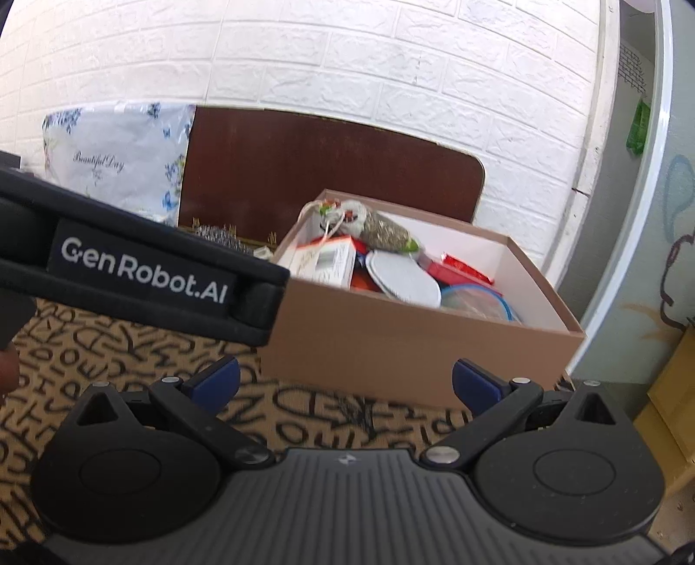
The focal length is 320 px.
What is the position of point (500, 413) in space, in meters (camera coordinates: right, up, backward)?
(0.039, -0.033, -0.072)

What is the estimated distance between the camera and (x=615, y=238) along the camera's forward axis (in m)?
0.51

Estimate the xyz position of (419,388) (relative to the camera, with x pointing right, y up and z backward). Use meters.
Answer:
(0.065, -0.095, -0.282)

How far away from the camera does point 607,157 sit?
443mm

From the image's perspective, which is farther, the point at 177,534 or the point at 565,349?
the point at 565,349

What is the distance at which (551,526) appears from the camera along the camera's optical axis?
32 millimetres

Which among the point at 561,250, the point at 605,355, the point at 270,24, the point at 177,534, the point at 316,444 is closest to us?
the point at 177,534

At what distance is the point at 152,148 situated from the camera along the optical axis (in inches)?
18.24

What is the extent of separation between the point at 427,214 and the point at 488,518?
0.46 meters

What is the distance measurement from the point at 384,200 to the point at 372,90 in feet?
0.60

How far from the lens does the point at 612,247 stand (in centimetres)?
52.2

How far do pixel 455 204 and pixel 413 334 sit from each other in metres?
0.30

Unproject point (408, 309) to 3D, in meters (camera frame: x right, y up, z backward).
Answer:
(0.044, -0.018, -0.237)

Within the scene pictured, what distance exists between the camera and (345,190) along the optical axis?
48.4 centimetres

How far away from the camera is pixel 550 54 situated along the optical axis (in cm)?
38.1

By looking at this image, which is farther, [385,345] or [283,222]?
[283,222]

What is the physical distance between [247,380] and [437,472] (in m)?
0.26

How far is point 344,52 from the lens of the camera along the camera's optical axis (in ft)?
1.38

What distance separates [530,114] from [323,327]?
0.51m

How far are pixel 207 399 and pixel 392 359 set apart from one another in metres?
0.19

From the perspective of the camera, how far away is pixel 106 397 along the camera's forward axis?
0.218ft

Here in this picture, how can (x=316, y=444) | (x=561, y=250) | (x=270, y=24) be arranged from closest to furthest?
(x=316, y=444), (x=270, y=24), (x=561, y=250)

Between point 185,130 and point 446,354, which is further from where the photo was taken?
point 185,130
